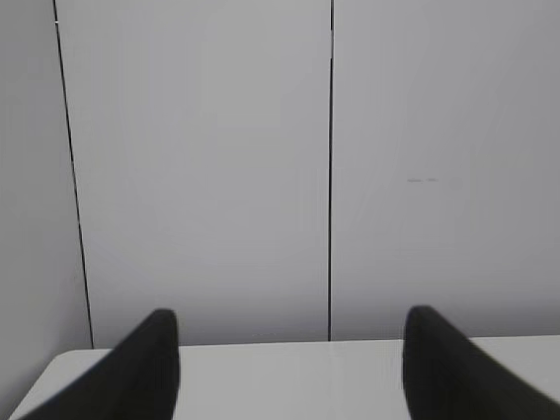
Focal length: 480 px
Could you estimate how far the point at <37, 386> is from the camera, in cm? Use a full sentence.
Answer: The point at <37, 386> has a depth from the camera of 64.1 cm.
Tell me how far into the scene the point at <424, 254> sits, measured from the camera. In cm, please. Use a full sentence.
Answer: The depth of the point at <424, 254> is 77.2 cm.
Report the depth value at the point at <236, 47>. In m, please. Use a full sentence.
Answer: Seen from the camera, the point at <236, 47> lies at a depth of 0.701 m.
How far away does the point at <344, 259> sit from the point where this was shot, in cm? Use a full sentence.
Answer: The point at <344, 259> sits 77.6 cm from the camera.
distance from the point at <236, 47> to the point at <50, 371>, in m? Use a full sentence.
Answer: A string stretched from the point at <236, 47> to the point at <50, 371> would measure 0.520 m.
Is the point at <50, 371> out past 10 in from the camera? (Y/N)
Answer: Y
